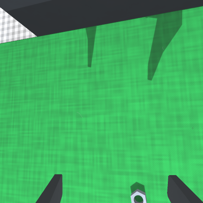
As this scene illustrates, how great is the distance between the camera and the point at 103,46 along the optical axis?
0.790ft

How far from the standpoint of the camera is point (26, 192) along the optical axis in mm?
242

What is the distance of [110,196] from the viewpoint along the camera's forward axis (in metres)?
0.211

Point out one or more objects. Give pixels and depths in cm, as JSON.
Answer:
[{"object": "nut", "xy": [139, 193], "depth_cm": 19.4}]

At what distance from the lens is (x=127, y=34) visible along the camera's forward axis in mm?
234

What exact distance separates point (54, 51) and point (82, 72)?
0.056 m

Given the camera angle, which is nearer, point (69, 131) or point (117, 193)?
point (117, 193)

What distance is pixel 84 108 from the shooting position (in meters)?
0.236

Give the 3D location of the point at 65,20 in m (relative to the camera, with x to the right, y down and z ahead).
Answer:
(-0.144, -0.325, 0.705)

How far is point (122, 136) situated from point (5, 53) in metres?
0.228

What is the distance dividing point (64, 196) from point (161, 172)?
0.415 ft

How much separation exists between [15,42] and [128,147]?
240mm

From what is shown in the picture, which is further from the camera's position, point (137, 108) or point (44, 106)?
point (44, 106)

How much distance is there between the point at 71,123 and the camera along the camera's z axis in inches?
9.36

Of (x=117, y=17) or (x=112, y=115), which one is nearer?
(x=112, y=115)

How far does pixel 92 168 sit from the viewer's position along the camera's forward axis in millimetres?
221

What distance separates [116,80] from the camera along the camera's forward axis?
229mm

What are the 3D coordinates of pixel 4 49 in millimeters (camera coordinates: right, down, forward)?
(-159, -85, 289)
